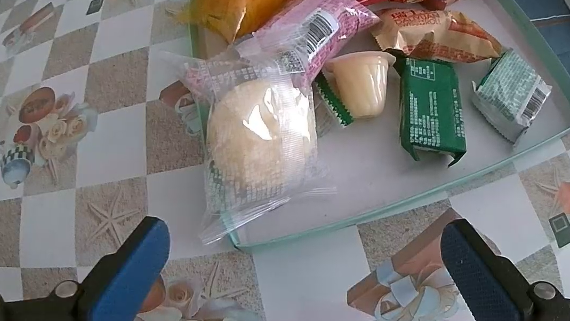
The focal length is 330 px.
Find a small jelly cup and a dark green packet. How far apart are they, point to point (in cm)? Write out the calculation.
Small jelly cup: pixel (363, 84), depth ~ 20.4 cm
Dark green packet: pixel (431, 110), depth ~ 19.9 cm
Offset in the image plane ~ 4.7 cm
Depth offset = 20.4 - 19.9 = 0.5 cm
Distance = sqrt(offset in the image plane**2 + depth offset**2) = sqrt(4.7**2 + 0.5**2) = 4.7 cm
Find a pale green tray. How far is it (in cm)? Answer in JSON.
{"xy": [558, 89], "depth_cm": 22.7}
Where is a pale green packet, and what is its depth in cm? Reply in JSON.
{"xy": [511, 94], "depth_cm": 20.5}
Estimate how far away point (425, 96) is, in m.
0.204
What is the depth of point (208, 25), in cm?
22.1
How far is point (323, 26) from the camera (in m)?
0.201
